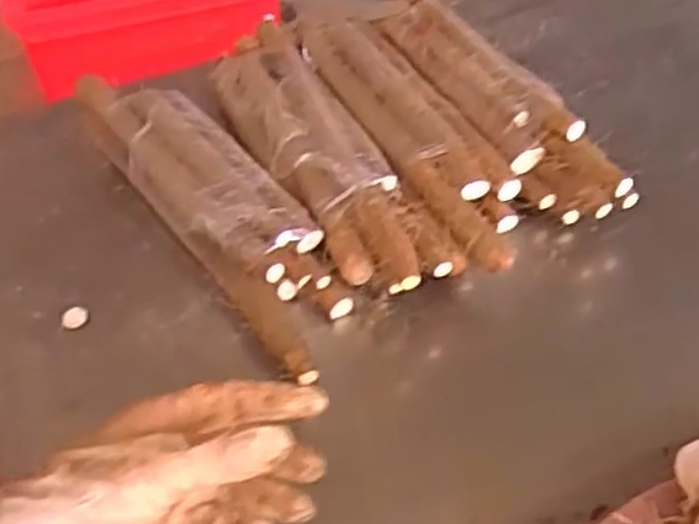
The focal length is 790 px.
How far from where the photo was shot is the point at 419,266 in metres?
0.62

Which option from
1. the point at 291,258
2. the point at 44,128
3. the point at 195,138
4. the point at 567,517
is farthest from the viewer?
the point at 44,128

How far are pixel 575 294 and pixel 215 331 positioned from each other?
32.7 centimetres

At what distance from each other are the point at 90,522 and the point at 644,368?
1.791 ft

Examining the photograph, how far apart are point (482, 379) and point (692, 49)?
0.53m

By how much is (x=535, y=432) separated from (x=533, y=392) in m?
0.04

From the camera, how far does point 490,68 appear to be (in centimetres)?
76.9

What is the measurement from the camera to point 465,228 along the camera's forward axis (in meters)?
0.65

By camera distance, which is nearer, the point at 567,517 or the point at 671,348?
the point at 567,517

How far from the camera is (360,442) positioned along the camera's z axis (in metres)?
0.70

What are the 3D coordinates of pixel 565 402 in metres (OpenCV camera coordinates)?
(0.194, 0.126, 0.719)

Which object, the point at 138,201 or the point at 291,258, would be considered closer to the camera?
the point at 291,258

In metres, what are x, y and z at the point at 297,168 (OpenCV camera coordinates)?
(-0.046, -0.083, 0.698)

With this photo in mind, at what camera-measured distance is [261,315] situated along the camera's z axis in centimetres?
62.5

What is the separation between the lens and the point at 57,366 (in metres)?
0.65

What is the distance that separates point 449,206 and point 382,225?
6.9cm

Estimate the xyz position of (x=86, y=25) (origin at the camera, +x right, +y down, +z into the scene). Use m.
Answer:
(-0.580, -0.523, 1.732)

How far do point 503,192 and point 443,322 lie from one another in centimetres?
12.7

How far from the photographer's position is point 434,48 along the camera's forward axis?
2.677 feet

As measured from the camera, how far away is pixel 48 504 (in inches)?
12.27

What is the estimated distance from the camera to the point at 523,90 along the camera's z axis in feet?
2.42

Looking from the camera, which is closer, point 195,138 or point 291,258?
point 291,258

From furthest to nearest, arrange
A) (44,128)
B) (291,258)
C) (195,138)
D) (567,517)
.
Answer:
(44,128) > (195,138) > (291,258) > (567,517)
